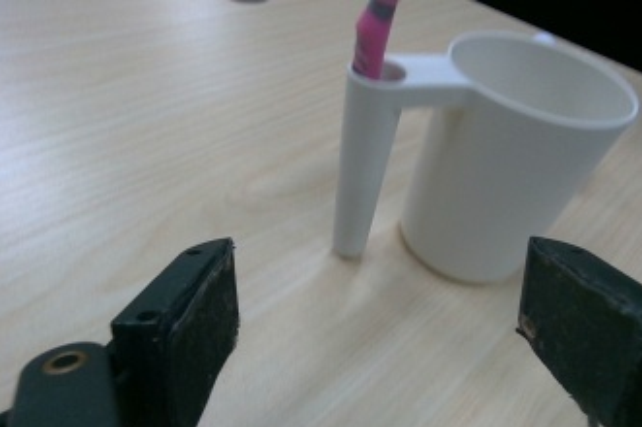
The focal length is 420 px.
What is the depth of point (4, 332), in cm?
16.5
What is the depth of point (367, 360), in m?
0.181
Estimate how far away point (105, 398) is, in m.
0.055
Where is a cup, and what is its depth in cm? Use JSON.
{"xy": [514, 164], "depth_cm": 16.1}
